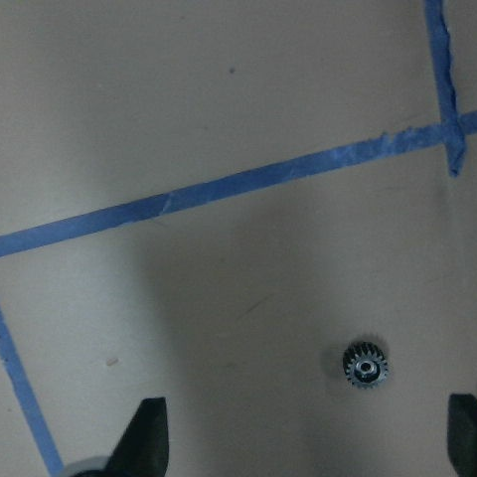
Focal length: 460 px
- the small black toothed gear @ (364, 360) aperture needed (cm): 2
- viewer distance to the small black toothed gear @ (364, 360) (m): 0.23
